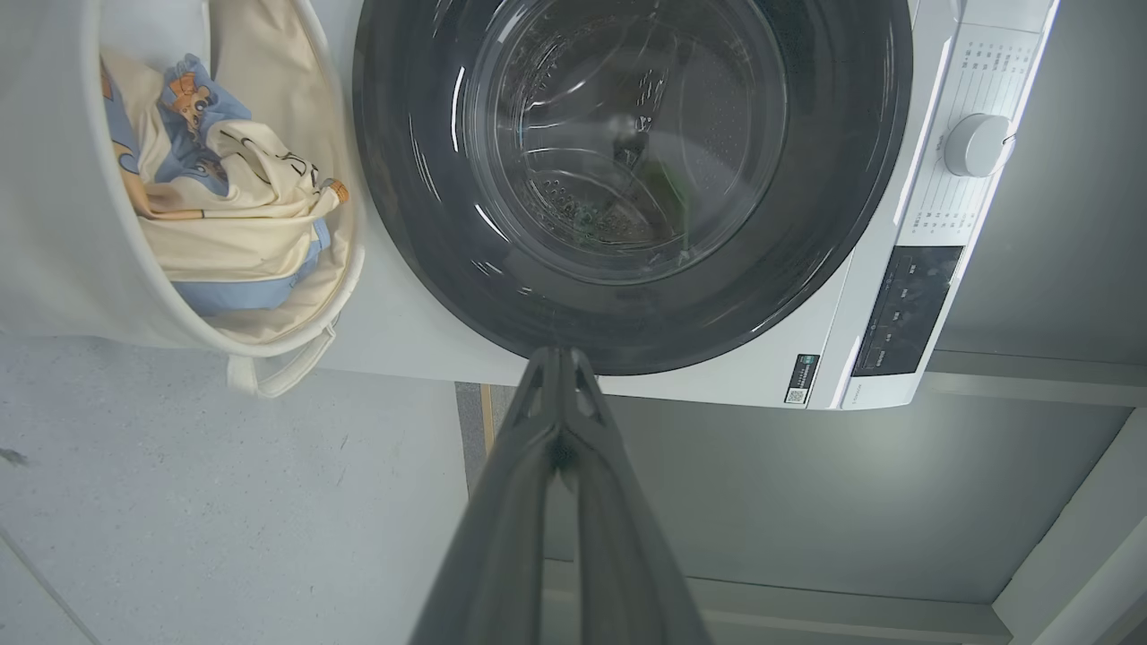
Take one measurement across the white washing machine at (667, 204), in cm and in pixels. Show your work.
Real span ≈ 61.5 cm
Edges: (372, 204), (988, 204)
Apparent span = 988 − 372 = 616 px
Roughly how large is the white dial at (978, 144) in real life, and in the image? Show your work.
Real span ≈ 6.0 cm
Edges: (946, 141), (1013, 149)
Apparent span = √((1013 − 946)² + (149 − 141)²) = 67 px
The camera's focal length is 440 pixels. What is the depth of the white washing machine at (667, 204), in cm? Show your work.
Depth = focal length × real span ÷ apparent span = 440 × 61.5 ÷ 616 = 43.9 cm
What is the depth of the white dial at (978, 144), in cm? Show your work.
Depth = focal length × real span ÷ apparent span = 440 × 6.0 ÷ 67 = 39.4 cm
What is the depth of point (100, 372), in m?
0.396
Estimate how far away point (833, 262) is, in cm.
42.0
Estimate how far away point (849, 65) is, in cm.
36.8
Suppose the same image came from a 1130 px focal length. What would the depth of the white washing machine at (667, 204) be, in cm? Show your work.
Depth = focal length × real span ÷ apparent span = 1130 × 61.5 ÷ 616 = 112.8 cm
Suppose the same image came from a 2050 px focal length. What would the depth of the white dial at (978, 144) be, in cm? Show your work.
Depth = focal length × real span ÷ apparent span = 2050 × 6.0 ÷ 67 = 183.6 cm
